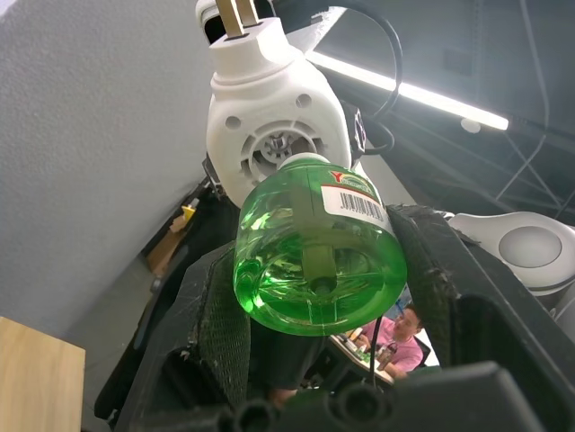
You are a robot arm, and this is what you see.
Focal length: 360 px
camera range gap pixel (235, 167) over pixel (534, 331): 7.4 cm
pixel (157, 333) depth (from camera): 7.0 cm
pixel (23, 81) distance from lens: 44.8 cm
distance camera to pixel (114, 173): 64.9 cm
